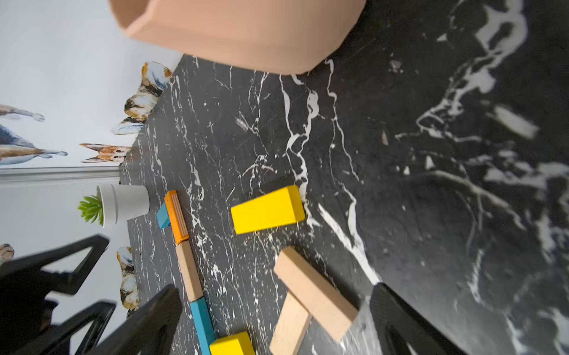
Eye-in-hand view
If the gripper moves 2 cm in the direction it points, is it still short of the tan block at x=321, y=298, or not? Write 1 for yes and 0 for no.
1
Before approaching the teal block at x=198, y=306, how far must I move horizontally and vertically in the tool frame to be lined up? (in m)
left by 0.12 m; down by 0.22 m
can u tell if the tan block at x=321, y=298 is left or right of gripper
right
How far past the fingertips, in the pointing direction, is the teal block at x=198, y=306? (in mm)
136 mm
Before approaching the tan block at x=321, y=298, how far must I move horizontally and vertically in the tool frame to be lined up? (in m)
right by 0.04 m; down by 0.06 m
